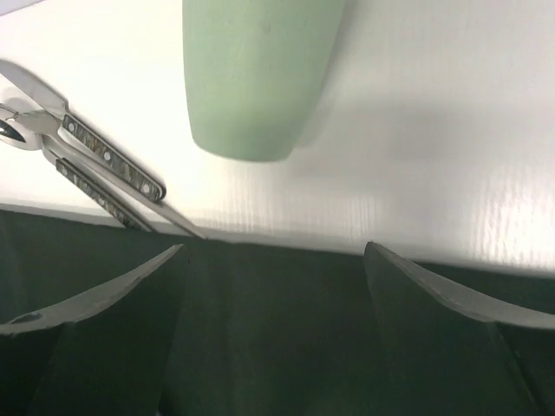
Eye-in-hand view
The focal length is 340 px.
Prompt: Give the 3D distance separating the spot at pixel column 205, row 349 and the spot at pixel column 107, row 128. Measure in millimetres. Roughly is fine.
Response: It comes to 190 millimeters.

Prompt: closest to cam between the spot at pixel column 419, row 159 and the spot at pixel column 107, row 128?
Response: It's the spot at pixel column 419, row 159.

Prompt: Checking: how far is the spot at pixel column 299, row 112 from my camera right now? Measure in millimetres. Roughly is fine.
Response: That's 156 millimeters.

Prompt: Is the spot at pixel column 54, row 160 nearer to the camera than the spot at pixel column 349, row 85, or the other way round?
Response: Closer: the spot at pixel column 349, row 85

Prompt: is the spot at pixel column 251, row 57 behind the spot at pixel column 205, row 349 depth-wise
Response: No

